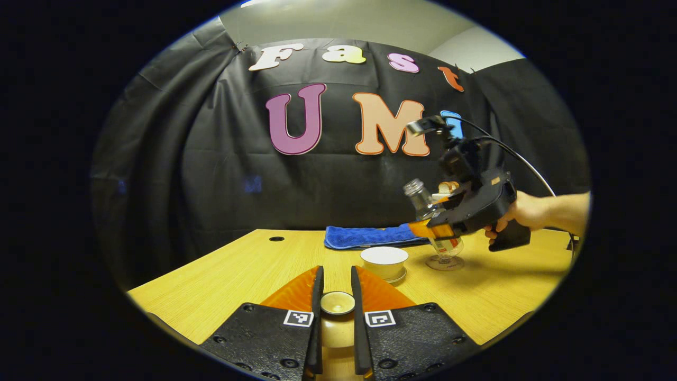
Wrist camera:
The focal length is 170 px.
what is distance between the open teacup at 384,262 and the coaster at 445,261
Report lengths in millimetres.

178

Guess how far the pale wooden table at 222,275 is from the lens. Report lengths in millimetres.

232

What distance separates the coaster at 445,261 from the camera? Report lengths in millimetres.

293

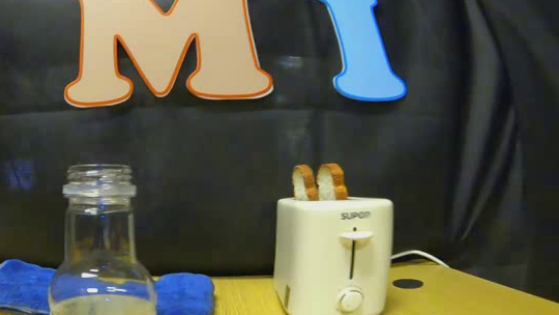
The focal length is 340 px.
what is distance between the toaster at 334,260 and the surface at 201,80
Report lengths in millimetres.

394

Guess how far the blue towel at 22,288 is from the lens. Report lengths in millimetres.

300

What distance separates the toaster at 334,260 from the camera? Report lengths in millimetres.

365

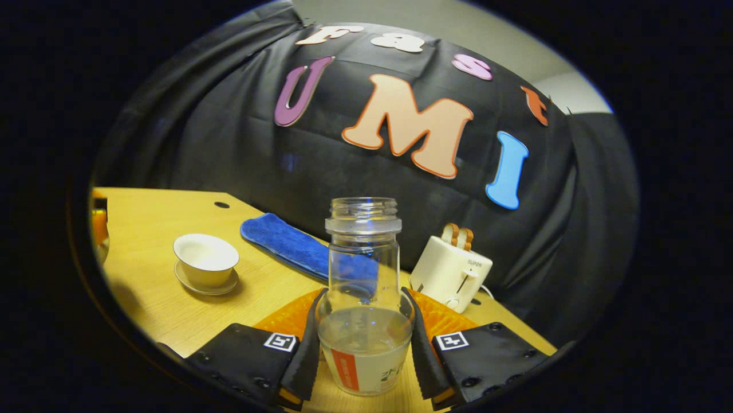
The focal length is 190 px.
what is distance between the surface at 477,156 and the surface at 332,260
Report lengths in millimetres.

599

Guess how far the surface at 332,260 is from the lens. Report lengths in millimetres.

94

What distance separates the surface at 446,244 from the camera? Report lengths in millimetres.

375

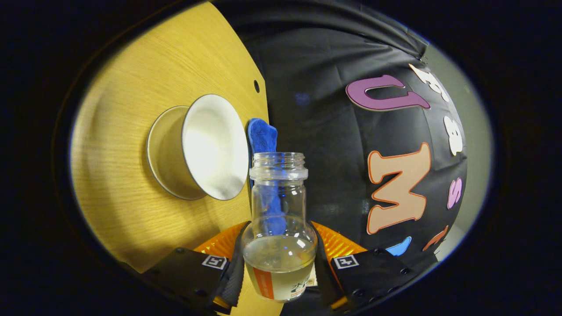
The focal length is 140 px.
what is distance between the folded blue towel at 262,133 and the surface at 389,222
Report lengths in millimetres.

602

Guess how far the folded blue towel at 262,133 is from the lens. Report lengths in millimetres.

386

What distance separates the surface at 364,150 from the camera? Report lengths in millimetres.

438

